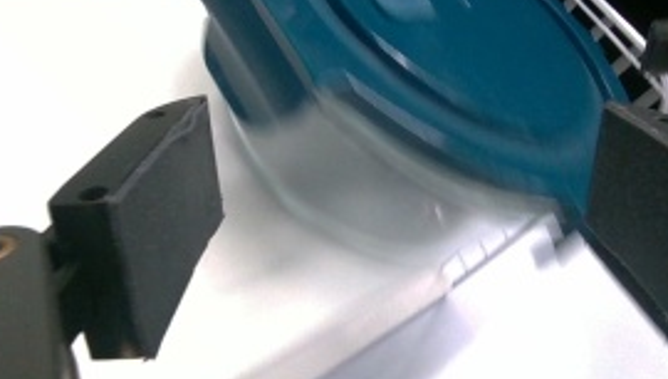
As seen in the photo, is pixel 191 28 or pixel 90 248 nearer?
pixel 90 248

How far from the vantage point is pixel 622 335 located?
543 millimetres

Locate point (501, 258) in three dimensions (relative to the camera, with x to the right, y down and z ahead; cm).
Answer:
(16.4, 6.7, 52.3)

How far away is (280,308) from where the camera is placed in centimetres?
37.5

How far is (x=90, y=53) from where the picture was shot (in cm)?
41.0

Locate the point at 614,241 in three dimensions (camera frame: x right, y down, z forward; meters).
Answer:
(0.055, 0.010, 0.102)

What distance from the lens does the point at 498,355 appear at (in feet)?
1.489

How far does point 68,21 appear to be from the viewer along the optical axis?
41.8cm

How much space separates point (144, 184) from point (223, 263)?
0.301 metres

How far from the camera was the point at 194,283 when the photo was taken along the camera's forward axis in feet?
1.168

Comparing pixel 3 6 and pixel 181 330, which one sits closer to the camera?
pixel 181 330

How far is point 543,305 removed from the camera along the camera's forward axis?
0.512 m

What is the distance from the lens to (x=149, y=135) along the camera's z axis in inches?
3.57

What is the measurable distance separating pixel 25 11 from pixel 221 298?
0.262 m

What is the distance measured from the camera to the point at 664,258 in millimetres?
88

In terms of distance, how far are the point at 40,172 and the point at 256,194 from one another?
144mm

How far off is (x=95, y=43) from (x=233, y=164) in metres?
0.143

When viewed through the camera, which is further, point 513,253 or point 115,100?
point 513,253

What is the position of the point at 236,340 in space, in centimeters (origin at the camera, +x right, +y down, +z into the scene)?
(-6.1, 9.4, 34.9)

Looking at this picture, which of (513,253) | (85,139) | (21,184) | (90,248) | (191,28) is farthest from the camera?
(513,253)

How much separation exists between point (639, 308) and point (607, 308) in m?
0.065

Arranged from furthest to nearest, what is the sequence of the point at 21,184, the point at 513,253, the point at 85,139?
1. the point at 513,253
2. the point at 85,139
3. the point at 21,184

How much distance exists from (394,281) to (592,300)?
0.838 ft
